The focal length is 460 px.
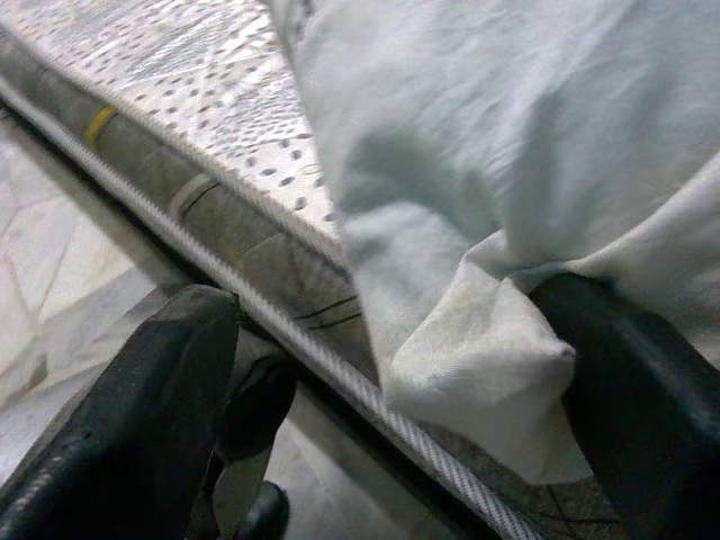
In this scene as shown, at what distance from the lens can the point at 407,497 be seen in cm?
53.6

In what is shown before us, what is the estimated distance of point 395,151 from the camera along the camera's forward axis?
0.103 m

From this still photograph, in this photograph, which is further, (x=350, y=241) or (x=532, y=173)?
(x=350, y=241)

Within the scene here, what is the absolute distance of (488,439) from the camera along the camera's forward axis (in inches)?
3.29

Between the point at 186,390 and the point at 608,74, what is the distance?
0.082 m

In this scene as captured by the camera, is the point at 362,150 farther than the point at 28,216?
No

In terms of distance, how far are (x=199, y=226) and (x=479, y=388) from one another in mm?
272

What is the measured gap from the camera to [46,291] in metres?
0.842

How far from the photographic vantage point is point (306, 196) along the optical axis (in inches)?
9.86

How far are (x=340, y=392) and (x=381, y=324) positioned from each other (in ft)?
0.542

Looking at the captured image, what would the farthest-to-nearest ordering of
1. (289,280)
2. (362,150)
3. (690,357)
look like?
(289,280) → (362,150) → (690,357)

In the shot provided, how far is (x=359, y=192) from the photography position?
11.7cm

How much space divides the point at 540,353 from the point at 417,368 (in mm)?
22

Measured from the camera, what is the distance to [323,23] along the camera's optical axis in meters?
0.141

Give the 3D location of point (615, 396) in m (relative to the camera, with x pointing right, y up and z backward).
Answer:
(0.039, -0.020, -0.071)

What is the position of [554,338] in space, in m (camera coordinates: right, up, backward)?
(0.032, -0.012, -0.077)

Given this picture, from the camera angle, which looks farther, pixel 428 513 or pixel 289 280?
pixel 428 513

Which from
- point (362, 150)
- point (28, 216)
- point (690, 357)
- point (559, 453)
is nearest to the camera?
point (690, 357)

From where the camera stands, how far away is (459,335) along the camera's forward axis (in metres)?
0.086

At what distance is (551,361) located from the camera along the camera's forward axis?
7.4 cm

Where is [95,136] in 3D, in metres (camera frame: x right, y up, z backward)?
(-0.234, 0.114, -0.405)

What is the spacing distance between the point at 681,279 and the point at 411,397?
4.9cm

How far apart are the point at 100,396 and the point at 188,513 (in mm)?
27
